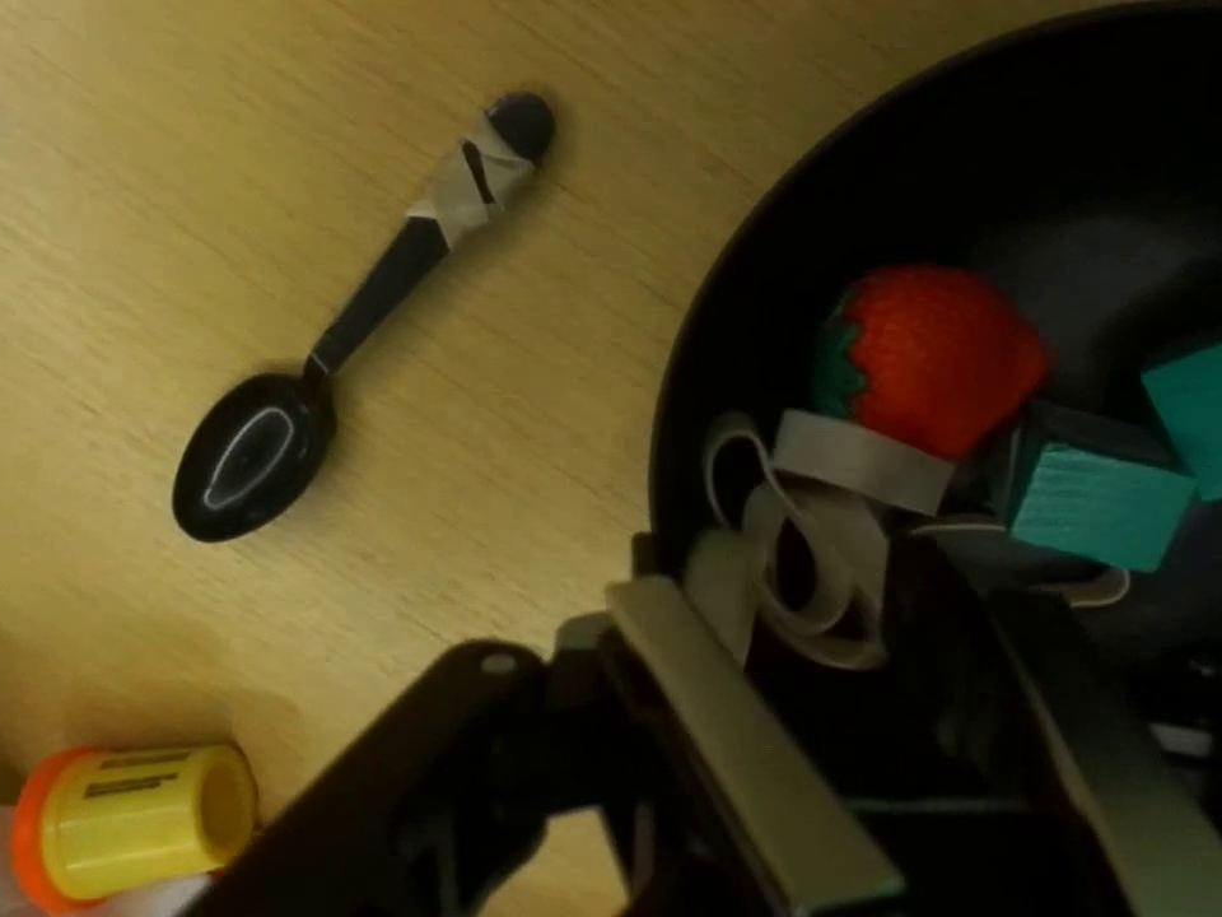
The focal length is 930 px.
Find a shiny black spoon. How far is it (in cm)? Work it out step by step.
Pixel: (262, 434)
Edge pixels: (184, 529), (554, 127)
Size in the image = sqrt((554 - 184)**2 + (529 - 127)**2) = 546 px
Physical size ~ 15.3 cm
Distance = focal length * physical size / size in the image = 930 * 15.3 / 546 = 26.1 cm
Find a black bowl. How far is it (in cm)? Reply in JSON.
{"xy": [1156, 161], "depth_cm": 19.4}
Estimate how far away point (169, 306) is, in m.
0.268
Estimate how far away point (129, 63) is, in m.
0.247
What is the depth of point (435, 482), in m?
0.271
